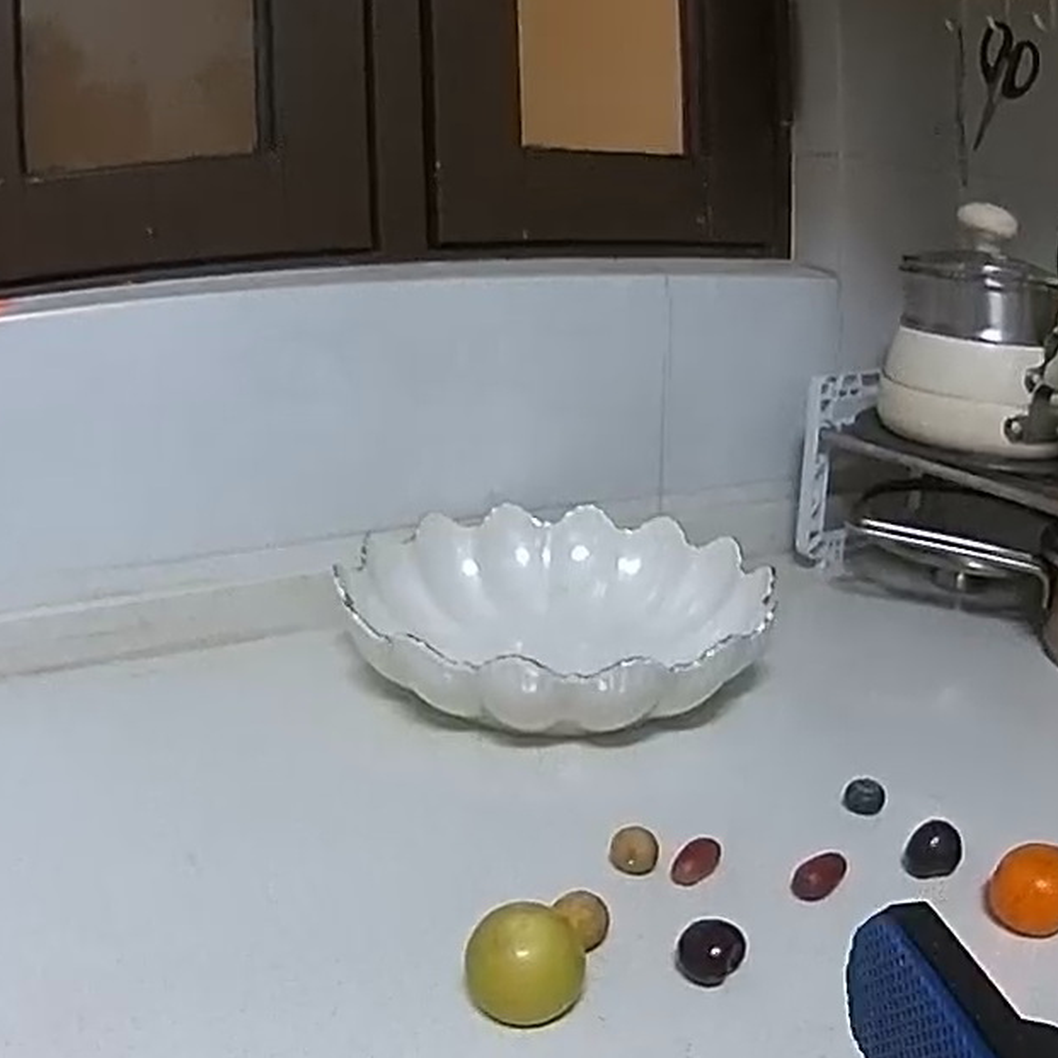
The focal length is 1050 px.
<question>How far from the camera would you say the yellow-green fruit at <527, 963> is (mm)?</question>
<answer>I'd say 384 mm.</answer>
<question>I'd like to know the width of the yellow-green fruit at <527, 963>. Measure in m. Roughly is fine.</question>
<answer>Approximately 0.05 m.</answer>
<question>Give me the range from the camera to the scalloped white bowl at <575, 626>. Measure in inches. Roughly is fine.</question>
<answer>The scalloped white bowl at <575, 626> sits about 29 in away.</answer>
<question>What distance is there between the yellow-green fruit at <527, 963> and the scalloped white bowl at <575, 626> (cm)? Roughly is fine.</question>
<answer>Approximately 39 cm.</answer>
